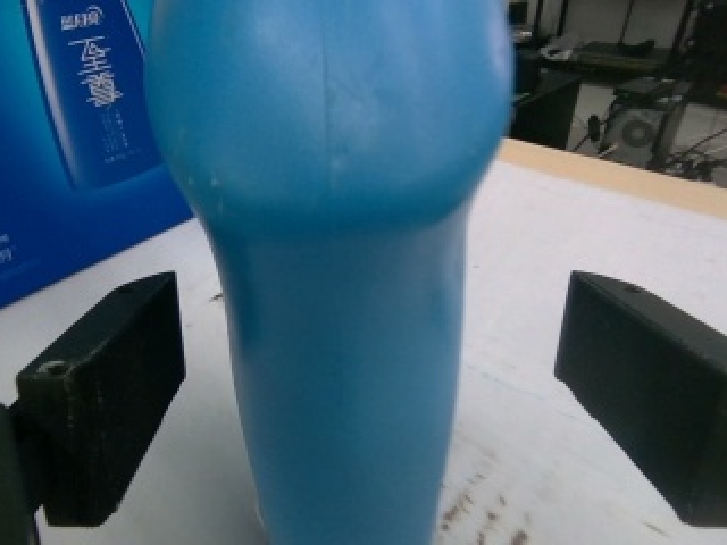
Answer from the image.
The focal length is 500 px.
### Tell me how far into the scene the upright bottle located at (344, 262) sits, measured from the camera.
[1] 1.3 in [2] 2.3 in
2

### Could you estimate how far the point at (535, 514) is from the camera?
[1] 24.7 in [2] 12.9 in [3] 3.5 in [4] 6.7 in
4

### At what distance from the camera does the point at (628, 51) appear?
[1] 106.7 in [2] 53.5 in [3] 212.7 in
1

